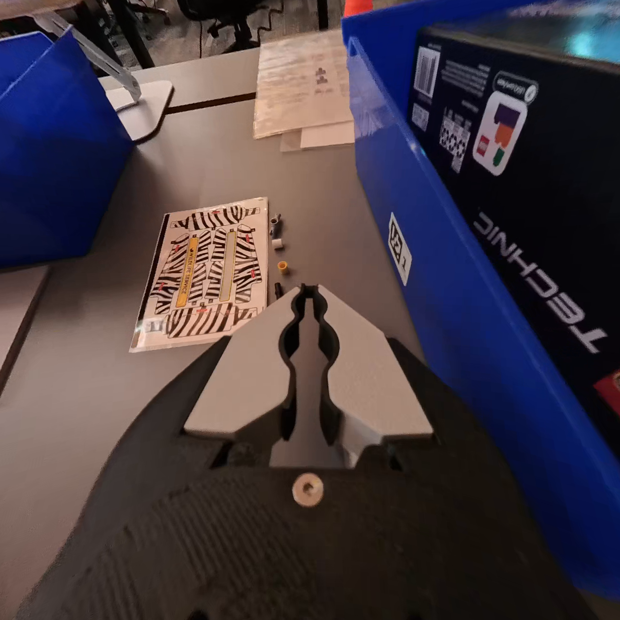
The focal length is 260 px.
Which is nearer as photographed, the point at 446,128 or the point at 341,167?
the point at 446,128

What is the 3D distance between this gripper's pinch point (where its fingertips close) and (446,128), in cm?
13.5

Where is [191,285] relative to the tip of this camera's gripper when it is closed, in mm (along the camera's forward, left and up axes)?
(62, 98, 5)

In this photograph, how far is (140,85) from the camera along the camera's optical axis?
41.3 cm

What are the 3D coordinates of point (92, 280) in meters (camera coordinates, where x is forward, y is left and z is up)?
(0.231, 0.193, 0.026)

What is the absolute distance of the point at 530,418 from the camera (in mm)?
67

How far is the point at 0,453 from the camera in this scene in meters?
0.169

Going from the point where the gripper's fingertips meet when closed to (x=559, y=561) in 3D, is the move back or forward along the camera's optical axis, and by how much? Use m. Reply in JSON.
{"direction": "back", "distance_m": 0.086}

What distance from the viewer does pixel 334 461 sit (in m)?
0.144

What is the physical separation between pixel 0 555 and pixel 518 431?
25.9 cm

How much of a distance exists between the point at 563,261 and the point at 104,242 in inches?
13.34

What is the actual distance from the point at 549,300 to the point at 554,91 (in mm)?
80

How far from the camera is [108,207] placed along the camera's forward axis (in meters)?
0.279

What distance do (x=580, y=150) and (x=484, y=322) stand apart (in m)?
0.074

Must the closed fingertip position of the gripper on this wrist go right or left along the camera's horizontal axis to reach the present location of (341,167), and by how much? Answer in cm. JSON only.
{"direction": "right", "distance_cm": 3.2}

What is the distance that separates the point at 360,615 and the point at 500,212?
16.0cm

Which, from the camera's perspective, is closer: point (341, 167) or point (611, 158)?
point (611, 158)

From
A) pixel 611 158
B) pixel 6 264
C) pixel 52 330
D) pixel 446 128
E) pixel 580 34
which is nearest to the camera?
pixel 611 158

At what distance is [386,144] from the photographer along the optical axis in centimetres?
13.9

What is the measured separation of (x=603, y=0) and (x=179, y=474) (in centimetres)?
28.0

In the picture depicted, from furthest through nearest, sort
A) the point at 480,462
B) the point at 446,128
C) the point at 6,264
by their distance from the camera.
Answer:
the point at 6,264 > the point at 446,128 > the point at 480,462

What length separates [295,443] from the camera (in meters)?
0.151

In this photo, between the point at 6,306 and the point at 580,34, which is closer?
the point at 580,34

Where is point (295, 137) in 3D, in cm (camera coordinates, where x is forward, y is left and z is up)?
(29.9, 1.6, 19.9)

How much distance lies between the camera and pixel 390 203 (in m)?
0.160

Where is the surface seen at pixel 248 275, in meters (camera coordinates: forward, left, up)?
(0.213, 0.050, 0.028)

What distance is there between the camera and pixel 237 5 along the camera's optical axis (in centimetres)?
156.3
